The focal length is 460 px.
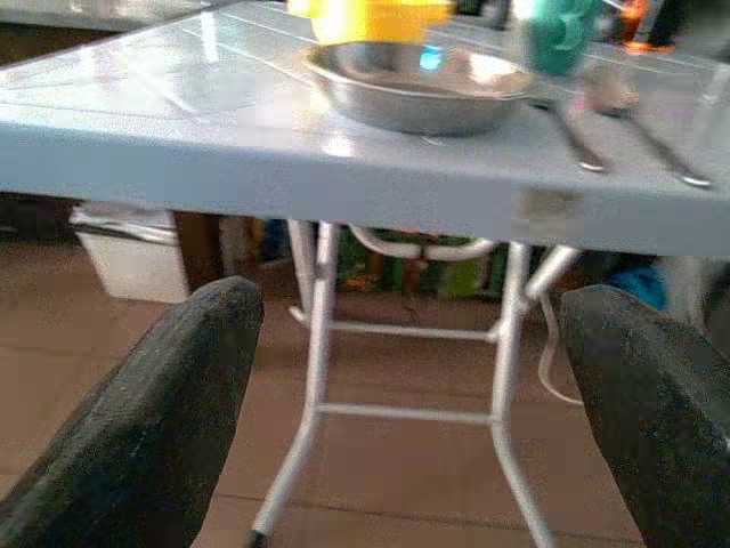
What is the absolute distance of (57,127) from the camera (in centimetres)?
25.1

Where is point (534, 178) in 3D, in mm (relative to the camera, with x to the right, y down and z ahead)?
(92, -49, 251)

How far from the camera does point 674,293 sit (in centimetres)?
106.7

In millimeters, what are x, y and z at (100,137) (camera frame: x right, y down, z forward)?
(-141, -70, 246)

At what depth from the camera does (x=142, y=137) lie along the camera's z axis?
0.25 metres

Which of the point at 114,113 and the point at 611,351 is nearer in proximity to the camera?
the point at 611,351

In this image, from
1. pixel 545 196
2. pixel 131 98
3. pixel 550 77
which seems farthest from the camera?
pixel 550 77

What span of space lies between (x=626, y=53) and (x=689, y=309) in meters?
0.64

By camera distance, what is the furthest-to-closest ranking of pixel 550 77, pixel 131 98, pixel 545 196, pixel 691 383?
pixel 550 77 > pixel 131 98 > pixel 545 196 > pixel 691 383

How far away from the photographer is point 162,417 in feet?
0.20

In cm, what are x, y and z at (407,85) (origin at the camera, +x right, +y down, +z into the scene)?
(3.3, -14.4, 36.1)

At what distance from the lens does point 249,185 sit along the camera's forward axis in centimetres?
25.3

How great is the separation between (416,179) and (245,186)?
0.305 ft

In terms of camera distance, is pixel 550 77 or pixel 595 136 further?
pixel 550 77

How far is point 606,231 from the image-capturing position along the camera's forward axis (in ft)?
0.85

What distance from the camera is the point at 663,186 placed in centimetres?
25.7

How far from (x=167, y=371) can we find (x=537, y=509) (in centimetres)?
89.2

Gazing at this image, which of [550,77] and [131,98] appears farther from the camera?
[550,77]

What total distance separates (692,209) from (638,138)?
9.3cm

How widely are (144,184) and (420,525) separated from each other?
776mm

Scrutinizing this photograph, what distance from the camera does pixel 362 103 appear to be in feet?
0.92

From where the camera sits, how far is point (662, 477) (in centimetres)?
6.8
